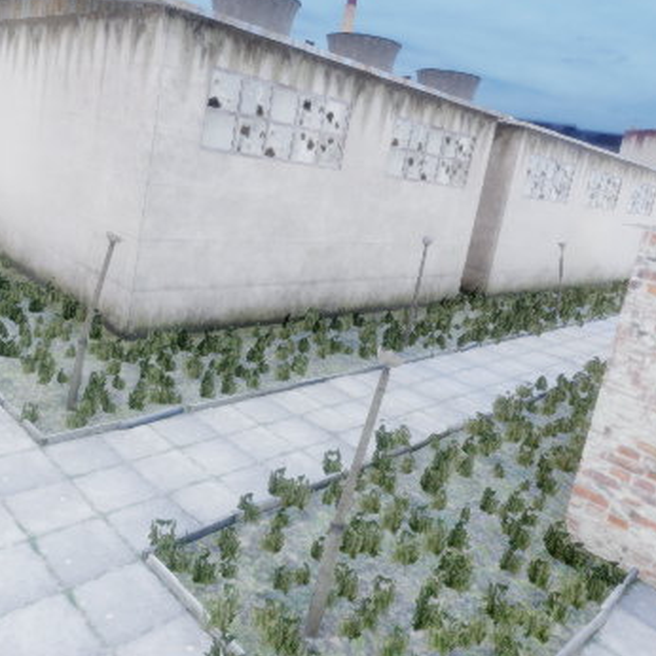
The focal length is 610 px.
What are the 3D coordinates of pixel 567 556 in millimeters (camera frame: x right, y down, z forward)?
(3415, 3234, 9909)

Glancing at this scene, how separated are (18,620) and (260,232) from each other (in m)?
12.0

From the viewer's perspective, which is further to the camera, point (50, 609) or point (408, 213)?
point (408, 213)

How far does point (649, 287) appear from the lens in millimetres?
9432

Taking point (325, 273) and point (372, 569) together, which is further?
point (325, 273)

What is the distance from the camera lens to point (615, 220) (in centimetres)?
4007

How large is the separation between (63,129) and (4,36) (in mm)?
5792

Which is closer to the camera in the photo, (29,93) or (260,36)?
(260,36)

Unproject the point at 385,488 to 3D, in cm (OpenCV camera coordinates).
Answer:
(88, 256, 1069)

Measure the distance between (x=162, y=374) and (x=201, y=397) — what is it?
3.24 ft

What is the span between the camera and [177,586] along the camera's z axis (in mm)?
7343

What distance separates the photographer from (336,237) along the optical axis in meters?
19.6

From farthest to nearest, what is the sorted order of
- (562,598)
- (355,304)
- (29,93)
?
(355,304) → (29,93) → (562,598)

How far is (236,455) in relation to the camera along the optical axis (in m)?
10.7

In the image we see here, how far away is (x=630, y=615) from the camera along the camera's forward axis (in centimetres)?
918

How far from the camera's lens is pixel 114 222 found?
14618 millimetres

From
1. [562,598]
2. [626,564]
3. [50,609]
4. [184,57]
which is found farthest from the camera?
[184,57]

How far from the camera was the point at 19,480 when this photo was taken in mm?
8662

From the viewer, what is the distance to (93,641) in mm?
6523

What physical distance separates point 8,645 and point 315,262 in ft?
47.0

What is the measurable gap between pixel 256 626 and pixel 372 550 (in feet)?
7.38

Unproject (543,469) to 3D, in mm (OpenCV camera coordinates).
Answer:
(3916, 2516, 12372)

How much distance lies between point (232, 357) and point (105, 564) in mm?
6594
